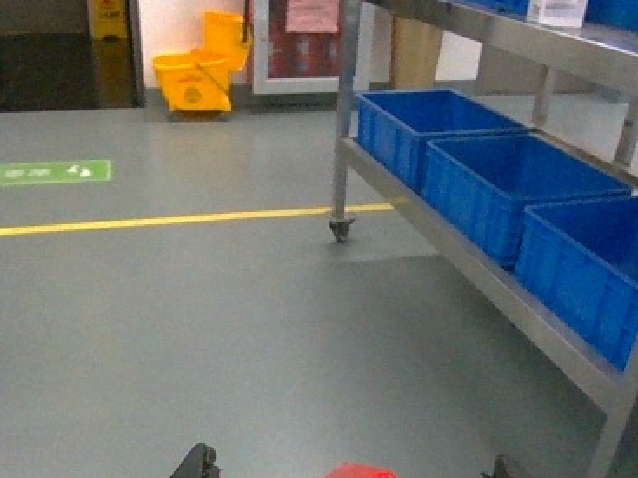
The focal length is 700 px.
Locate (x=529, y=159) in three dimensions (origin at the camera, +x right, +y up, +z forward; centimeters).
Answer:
(58.1, 21.7, 201.4)

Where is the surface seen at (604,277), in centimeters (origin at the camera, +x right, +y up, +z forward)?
(51.1, -7.2, 128.4)

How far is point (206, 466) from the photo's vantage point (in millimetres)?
82

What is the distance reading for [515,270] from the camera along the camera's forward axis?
1608 mm

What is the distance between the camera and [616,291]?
1.256 meters

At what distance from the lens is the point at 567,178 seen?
1878 mm

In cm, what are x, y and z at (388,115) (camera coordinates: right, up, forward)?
(20.1, 36.0, 213.5)

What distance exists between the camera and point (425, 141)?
1.966 meters

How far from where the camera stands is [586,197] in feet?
5.279

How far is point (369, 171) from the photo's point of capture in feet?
7.328

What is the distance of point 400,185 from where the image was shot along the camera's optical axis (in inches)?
80.64

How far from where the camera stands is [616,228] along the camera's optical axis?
5.365ft
